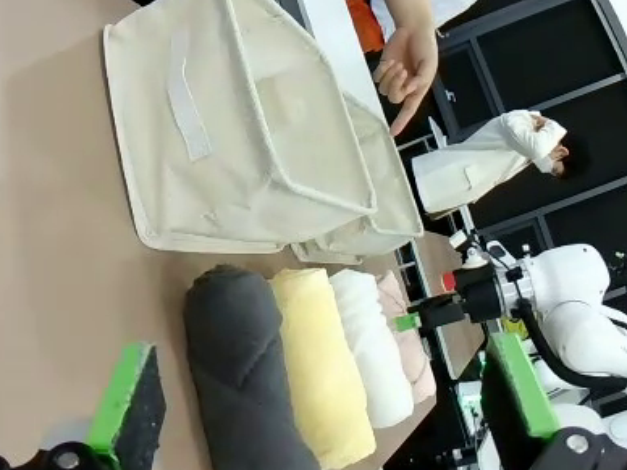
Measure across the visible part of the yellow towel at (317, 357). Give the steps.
Actual span: about 21.1 cm
Opposite edges: (296, 270), (345, 466)
Span in pixels = sqrt((345 - 296)^2 + (466 - 270)^2) = 202 px
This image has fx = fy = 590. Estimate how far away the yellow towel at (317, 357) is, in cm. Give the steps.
Distance from the camera = focal length * actual span / span in pixels = 590 * 21.1 / 202 = 61.6 cm
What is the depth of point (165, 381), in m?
0.430
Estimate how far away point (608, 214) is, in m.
3.925
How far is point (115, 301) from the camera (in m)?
0.413
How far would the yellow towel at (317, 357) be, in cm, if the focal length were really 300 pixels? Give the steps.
Distance from the camera = focal length * actual span / span in pixels = 300 * 21.1 / 202 = 31.3 cm
